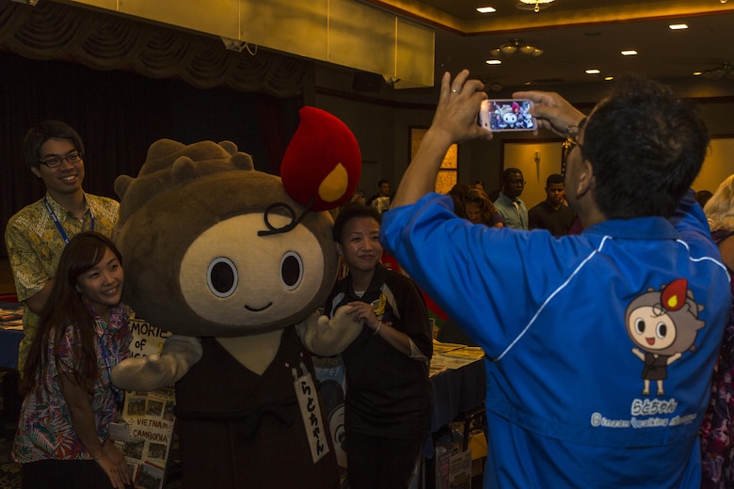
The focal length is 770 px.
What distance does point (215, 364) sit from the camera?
2.19m

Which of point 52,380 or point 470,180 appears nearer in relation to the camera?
point 52,380

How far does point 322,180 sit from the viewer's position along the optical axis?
212 centimetres

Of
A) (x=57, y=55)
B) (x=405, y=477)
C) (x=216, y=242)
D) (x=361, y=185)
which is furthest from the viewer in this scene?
(x=361, y=185)

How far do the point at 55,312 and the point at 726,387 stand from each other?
1.90 meters

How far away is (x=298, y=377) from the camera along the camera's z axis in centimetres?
228

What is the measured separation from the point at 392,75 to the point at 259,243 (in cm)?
575

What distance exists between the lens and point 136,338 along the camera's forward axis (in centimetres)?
324

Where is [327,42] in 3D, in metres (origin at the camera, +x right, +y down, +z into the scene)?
(-0.35, -1.76, 6.70)

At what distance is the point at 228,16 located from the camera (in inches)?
223

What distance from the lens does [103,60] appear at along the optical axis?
6242 millimetres

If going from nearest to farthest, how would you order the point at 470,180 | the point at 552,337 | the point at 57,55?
the point at 552,337, the point at 57,55, the point at 470,180

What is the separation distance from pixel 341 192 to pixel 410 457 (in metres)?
1.02

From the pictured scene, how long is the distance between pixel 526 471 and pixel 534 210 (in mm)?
5624

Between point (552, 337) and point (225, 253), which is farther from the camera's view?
point (225, 253)

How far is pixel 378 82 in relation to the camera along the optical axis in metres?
11.2

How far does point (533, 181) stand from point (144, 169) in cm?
1373

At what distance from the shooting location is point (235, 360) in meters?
2.20

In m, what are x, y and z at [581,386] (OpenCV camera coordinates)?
(0.33, 0.22, 1.19)

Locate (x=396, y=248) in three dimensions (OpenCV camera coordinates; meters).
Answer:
(0.05, 0.01, 1.26)

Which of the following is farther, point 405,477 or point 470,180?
point 470,180

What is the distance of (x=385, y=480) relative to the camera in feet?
8.63

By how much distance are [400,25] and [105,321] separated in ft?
20.5
